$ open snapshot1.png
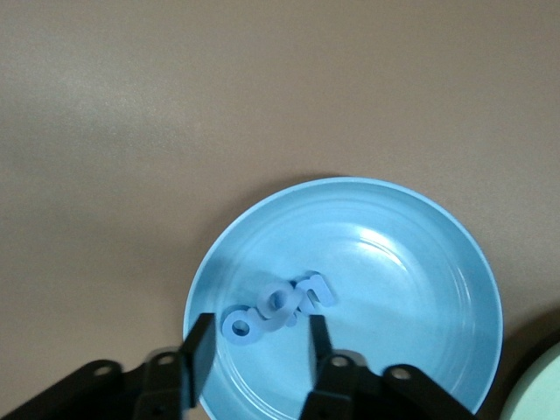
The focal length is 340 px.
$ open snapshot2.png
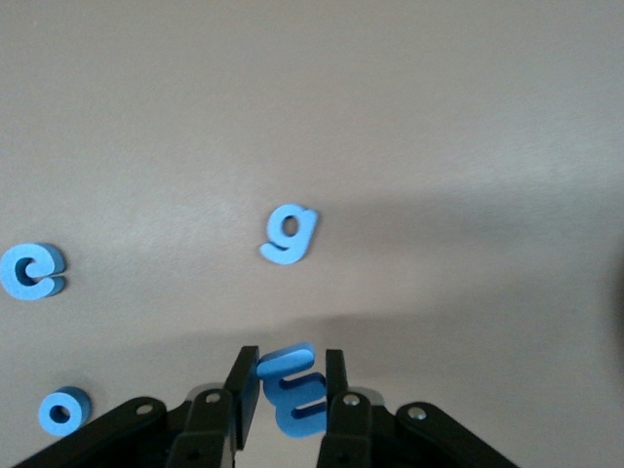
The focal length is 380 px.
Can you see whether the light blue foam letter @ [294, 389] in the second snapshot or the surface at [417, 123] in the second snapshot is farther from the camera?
The surface at [417, 123] in the second snapshot.
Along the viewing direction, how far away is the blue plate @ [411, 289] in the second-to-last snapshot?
Approximately 22.4 cm.
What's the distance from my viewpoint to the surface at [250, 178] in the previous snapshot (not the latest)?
Approximately 22.2 cm.
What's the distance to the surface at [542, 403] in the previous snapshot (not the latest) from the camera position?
Approximately 22.5 cm.
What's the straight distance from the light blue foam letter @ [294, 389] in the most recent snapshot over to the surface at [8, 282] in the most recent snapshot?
Approximately 17.4 cm.
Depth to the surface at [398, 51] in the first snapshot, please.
Approximately 21.5 cm.
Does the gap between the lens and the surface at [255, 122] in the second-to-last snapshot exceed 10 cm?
Yep.
